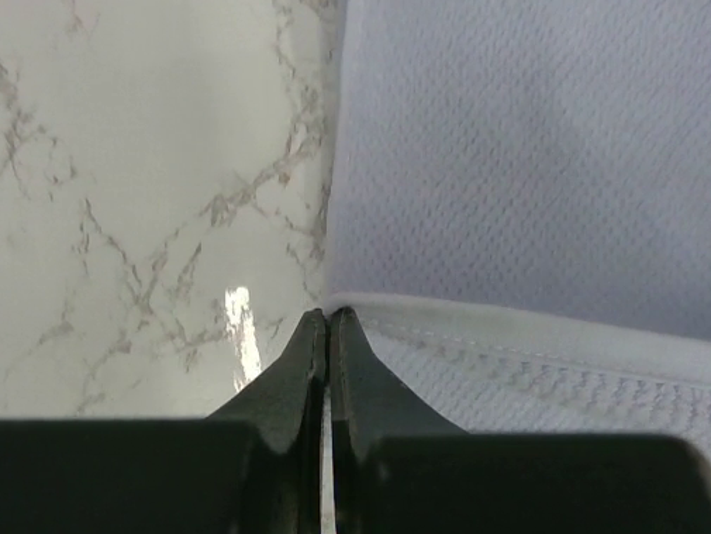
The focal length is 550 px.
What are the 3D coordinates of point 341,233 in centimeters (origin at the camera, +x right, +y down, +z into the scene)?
(-0.6, -1.4, 22.9)

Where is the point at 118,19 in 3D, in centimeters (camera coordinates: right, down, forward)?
(-10.2, -10.7, 23.1)

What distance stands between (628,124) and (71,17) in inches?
9.42

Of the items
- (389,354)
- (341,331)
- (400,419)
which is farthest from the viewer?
(389,354)

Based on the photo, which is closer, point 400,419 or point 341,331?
point 400,419

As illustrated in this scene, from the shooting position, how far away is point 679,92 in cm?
22.7

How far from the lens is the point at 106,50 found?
23.1cm

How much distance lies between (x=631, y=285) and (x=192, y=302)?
180 millimetres

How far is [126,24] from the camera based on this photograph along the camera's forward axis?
23.1 centimetres

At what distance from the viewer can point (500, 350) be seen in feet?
0.690

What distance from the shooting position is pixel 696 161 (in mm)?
227

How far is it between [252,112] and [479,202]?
0.335ft

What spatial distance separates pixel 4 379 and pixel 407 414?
21.8 centimetres

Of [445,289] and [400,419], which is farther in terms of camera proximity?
[445,289]

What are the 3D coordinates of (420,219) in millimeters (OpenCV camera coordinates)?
(26, -19, 223)

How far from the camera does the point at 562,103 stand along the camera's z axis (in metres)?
0.223

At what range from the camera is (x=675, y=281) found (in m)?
0.224

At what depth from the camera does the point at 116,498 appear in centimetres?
3.2

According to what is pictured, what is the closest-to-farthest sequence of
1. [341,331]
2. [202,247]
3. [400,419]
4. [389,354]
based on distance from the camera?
1. [400,419]
2. [341,331]
3. [389,354]
4. [202,247]

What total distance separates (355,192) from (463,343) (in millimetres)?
74

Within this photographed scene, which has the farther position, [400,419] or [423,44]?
[423,44]

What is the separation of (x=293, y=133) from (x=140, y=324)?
0.104m

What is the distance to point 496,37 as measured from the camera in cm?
22.2
